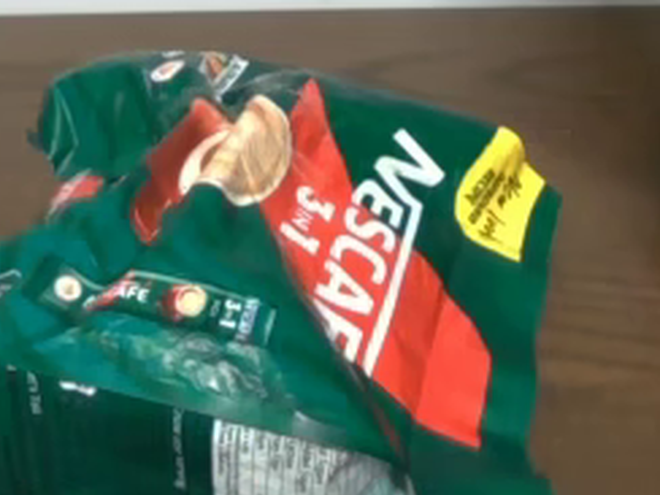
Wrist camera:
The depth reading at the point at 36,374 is 24 cm.
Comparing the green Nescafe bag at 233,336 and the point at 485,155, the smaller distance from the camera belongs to the green Nescafe bag at 233,336.
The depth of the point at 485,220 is 36 cm.
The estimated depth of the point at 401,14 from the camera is 60 cm.
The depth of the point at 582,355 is 34 cm.
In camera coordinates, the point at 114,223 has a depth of 27 cm.
